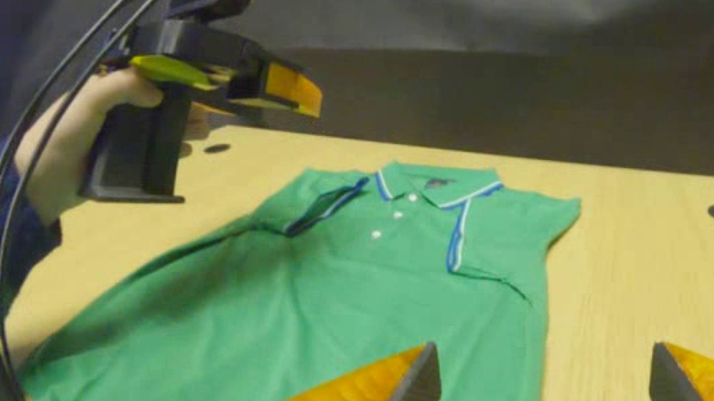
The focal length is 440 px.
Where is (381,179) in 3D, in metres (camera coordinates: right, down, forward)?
(0.033, -0.031, 0.580)

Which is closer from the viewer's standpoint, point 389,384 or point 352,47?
point 389,384

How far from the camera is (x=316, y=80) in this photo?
77.1 centimetres

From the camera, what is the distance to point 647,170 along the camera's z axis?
20.13 inches

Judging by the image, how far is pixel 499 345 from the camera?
275 mm

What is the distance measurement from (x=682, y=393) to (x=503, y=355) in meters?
0.19

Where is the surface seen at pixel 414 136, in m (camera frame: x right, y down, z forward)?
(0.095, -0.120, 0.707)

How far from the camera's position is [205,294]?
383 millimetres

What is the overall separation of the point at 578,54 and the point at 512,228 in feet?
0.93

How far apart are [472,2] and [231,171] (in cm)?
47.7

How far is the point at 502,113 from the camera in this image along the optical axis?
1.949 feet

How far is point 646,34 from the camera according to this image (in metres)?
0.41

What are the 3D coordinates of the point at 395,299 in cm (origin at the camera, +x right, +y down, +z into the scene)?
(2.8, 9.1, 34.8)

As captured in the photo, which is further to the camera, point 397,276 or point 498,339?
point 397,276

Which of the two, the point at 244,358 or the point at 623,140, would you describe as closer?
the point at 244,358

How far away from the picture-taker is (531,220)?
0.43m

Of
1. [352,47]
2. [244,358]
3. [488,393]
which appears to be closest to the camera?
[488,393]

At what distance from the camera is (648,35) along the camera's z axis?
0.40m

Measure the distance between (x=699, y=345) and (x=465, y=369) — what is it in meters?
0.17

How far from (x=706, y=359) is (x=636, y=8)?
504 mm

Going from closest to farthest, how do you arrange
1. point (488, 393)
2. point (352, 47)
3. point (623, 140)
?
point (488, 393), point (623, 140), point (352, 47)

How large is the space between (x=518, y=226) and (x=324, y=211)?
22.5cm

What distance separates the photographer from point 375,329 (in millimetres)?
317
